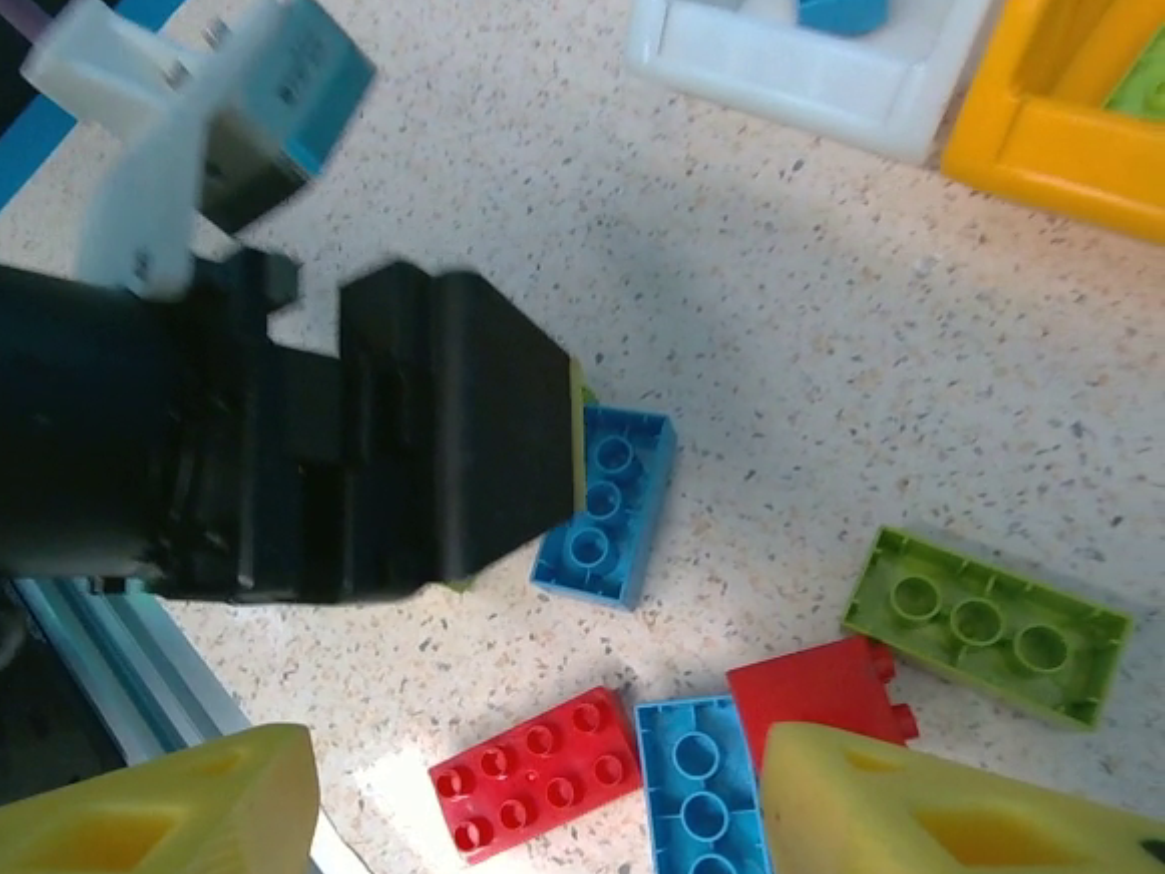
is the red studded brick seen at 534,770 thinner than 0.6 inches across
No.
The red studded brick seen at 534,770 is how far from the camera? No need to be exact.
9 inches.
